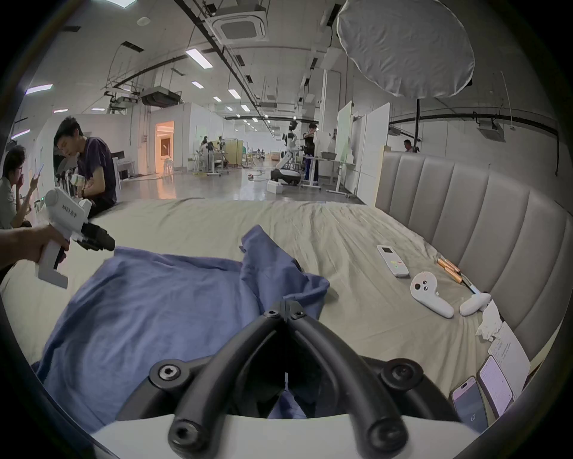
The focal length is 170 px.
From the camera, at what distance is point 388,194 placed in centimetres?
78.6

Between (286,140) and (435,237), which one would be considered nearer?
(435,237)

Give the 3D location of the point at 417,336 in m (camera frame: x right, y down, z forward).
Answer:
(0.235, 0.190, 0.203)

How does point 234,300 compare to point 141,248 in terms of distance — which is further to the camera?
point 141,248

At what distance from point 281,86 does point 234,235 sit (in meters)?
7.89

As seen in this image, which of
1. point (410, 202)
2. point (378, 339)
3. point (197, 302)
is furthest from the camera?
point (410, 202)

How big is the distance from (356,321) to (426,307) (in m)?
0.18

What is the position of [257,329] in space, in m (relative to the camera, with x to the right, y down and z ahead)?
(-0.015, 0.050, 0.076)

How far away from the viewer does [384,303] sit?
0.28m

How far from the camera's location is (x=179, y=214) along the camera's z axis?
618 millimetres

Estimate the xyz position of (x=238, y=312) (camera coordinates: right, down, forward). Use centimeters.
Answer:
(-8.0, 13.7, 25.6)

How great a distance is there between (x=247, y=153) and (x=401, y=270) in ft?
22.25

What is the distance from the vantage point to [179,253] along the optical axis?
1.247ft

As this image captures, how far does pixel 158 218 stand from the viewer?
0.56 metres

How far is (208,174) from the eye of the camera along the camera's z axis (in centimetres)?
488.0

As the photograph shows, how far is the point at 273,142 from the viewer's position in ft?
20.00

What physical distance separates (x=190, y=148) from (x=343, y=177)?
18.693ft

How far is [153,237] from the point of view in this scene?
432mm

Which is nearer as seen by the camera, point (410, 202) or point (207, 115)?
point (410, 202)

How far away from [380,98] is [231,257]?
777.2 centimetres

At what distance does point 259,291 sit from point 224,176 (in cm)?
512.6

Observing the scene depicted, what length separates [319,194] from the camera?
337.0cm

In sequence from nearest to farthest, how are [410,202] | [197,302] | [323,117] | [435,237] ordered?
[197,302]
[435,237]
[410,202]
[323,117]
